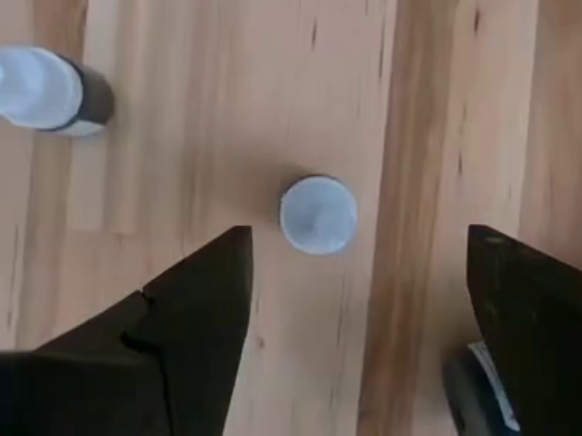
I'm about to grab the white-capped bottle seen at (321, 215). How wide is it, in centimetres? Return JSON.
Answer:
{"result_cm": 1.7}
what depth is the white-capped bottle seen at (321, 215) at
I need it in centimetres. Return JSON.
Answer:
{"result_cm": 11.1}
